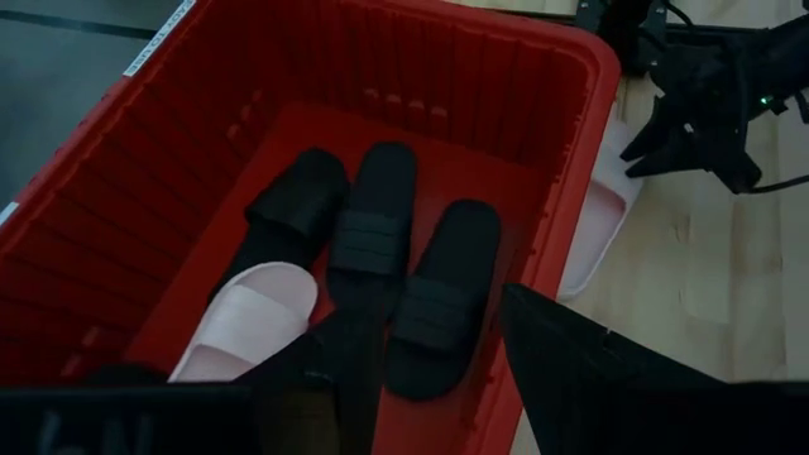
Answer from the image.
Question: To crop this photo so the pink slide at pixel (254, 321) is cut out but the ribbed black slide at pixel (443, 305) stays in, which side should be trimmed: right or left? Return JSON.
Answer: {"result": "left"}

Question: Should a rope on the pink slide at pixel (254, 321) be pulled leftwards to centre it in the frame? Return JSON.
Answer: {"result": "no"}

